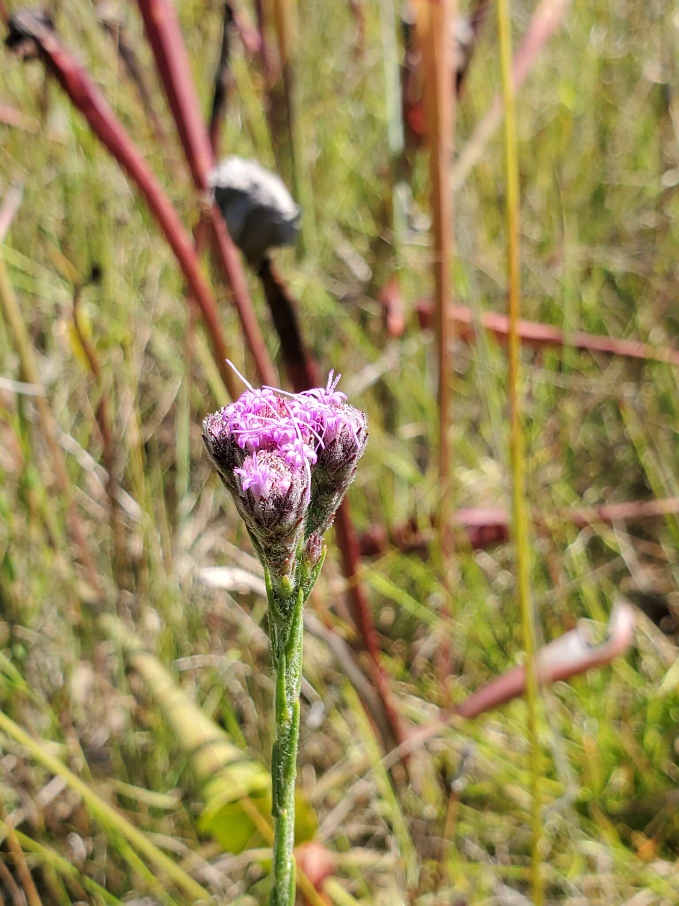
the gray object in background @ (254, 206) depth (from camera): 331 millimeters.
